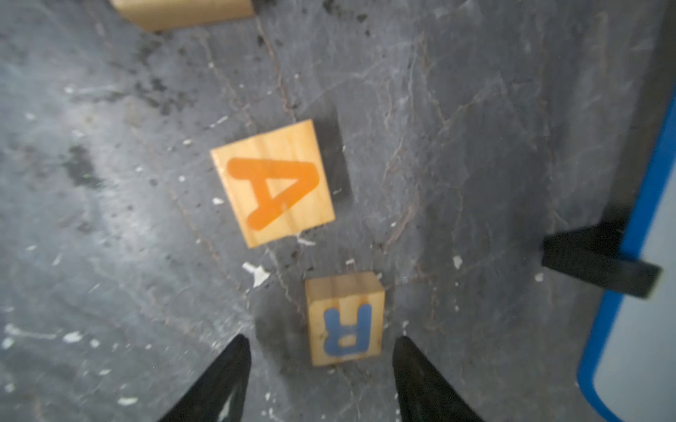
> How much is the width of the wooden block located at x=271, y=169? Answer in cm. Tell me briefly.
Around 2.9 cm, I'd say.
